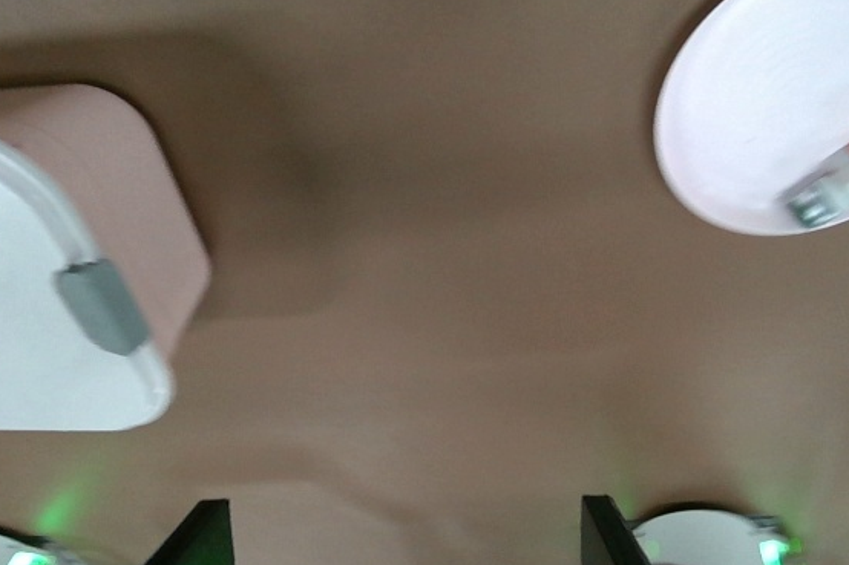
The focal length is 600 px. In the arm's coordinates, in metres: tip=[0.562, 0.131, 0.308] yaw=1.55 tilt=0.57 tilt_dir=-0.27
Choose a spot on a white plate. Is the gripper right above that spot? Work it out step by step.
White plate: pixel (812, 58)
Spot straight below the gripper: (494, 101)
Error right in the image ≈ 0.195 m
Error up in the image ≈ 0.035 m
Image right, in the arm's axes = (cos(yaw), sin(yaw)) = (cos(1.55), sin(1.55)) = (0.021, 1.000)
Image up, in the arm's axes = (-sin(yaw), cos(yaw)) = (-1.000, 0.021)
Move = error right × image right + error up × image up = 0.195 × (0.021, 1.000) + 0.035 × (-1.000, 0.021) = (-0.031, 0.196) m
Goal = tip + move = (0.562, 0.131) + (-0.031, 0.196) = (0.531, 0.327) m
Distance to move = √((-0.031)² + 0.196²) = 0.198 m
Lined up (within 0.02 m)? 0.198 ≥ 0.02, so no
